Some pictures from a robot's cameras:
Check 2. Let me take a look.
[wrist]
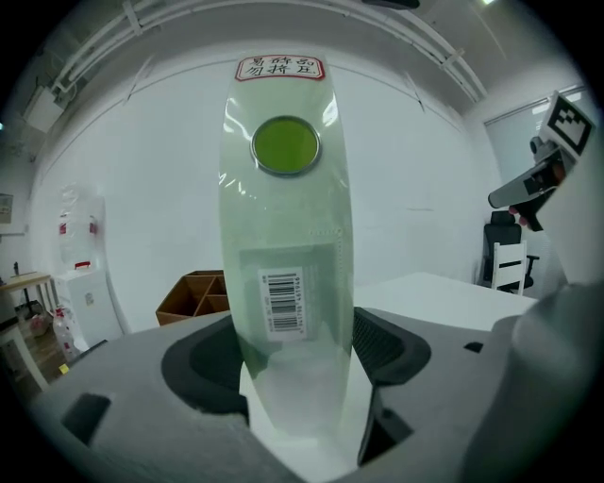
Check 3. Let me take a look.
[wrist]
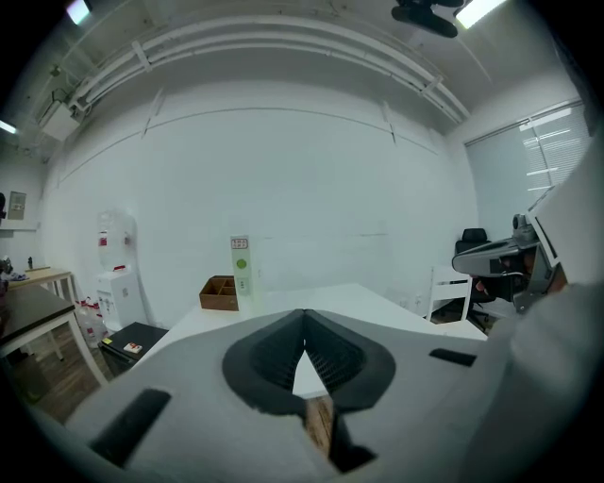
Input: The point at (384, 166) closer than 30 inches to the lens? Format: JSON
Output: {"answer": false}
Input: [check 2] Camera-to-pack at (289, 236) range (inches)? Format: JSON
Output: {"answer_in": 2.4}
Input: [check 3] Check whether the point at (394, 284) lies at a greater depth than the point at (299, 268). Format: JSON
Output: {"answer": true}
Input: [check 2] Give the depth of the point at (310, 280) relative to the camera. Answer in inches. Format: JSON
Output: {"answer_in": 2.5}
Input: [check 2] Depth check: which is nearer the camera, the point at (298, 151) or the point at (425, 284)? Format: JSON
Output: {"answer": "point at (298, 151)"}
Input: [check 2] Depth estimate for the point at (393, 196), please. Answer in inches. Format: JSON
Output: {"answer_in": 27.6}
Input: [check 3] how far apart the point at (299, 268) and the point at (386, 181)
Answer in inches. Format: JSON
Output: {"answer_in": 42.6}
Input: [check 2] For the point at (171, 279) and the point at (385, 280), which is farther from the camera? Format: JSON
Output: {"answer": "point at (385, 280)"}
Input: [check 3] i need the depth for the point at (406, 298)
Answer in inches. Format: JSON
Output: {"answer_in": 47.7}
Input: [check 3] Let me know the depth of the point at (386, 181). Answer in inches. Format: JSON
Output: {"answer_in": 44.5}
